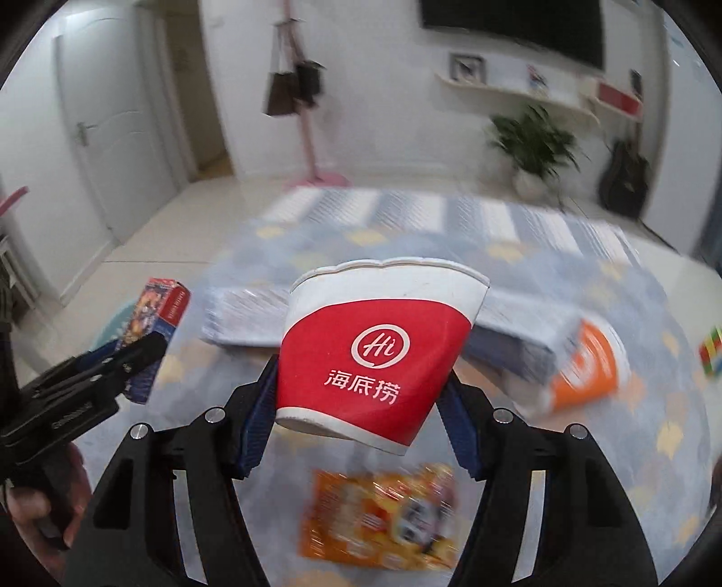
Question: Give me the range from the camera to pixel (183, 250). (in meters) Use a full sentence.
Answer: The range from the camera to pixel (183, 250) is 1.217 m.

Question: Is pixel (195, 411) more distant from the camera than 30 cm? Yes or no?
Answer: no

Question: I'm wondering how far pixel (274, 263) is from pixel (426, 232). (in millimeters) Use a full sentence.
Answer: From pixel (426, 232) to pixel (274, 263) it is 222 mm.

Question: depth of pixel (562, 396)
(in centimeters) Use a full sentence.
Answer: The distance from the camera to pixel (562, 396) is 16.5 cm.

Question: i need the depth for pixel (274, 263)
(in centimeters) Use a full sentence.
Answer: In this image, the depth of pixel (274, 263) is roughly 36.9 cm.

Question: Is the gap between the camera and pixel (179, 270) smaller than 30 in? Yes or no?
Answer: no

